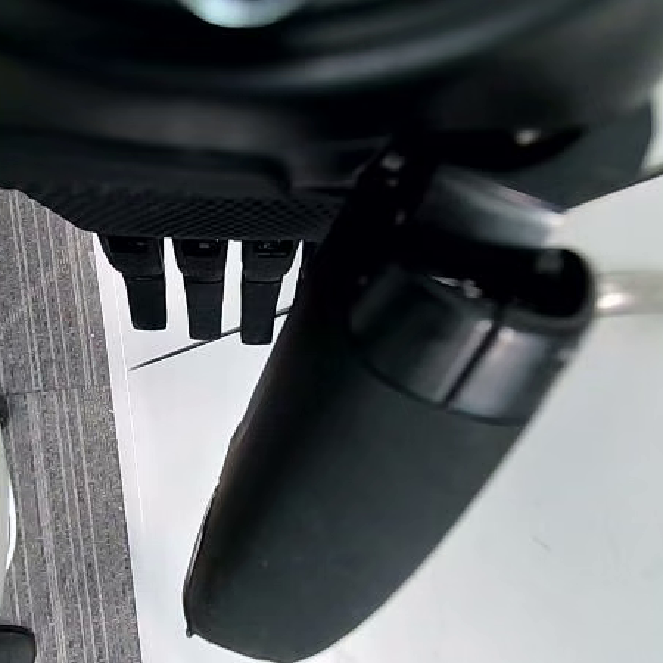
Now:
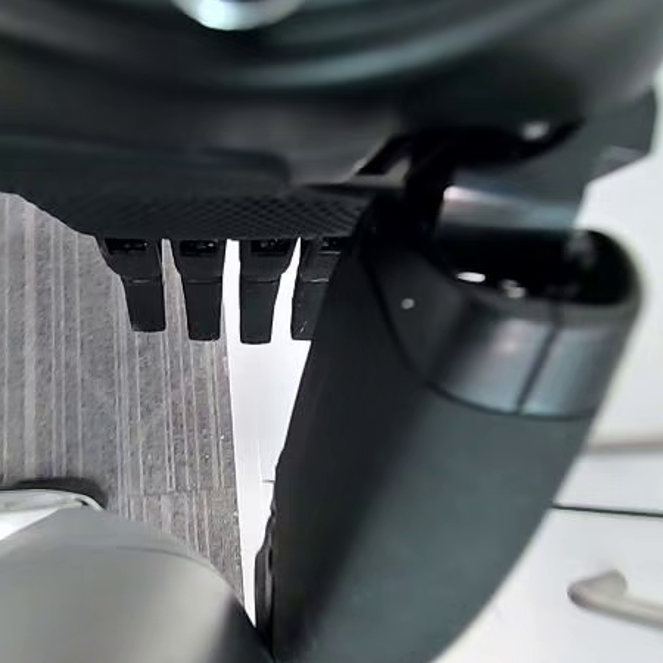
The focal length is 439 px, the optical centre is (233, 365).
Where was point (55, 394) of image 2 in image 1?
out of view
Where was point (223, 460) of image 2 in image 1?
[95, 358]
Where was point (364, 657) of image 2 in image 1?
moved
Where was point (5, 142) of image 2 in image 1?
on the gripper
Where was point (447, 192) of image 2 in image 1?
moved
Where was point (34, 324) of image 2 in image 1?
out of view
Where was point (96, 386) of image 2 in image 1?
out of view
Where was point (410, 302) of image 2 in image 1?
moved
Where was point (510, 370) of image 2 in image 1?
moved
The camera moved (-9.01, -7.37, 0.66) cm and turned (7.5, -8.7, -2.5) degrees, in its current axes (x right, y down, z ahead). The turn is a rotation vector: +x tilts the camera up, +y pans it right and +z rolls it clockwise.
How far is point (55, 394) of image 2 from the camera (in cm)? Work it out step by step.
Same point in image 1: out of view, so can't triangulate
Depth by eye ≈ 59.7 cm
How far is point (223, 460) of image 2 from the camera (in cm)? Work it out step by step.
Same point in image 1: (95, 358)
Lens distortion: small
Corrected for the turn = (95, 358) rotated by (-7.5, 8.7, 2.5) degrees = (164, 411)
Disparity in x = 164 - 223 = -59 px
Pixels from centre = 164 - 233 = -69 px
Depth = (focal length * move right - pixels from centre * move ahead) / disparity = (439 * (-9.01) - (-69) * 0.66) / (-59) = (-3955.39 - (-45.54)) / (-59) = -3909.85 / (-59) = 66.3 cm
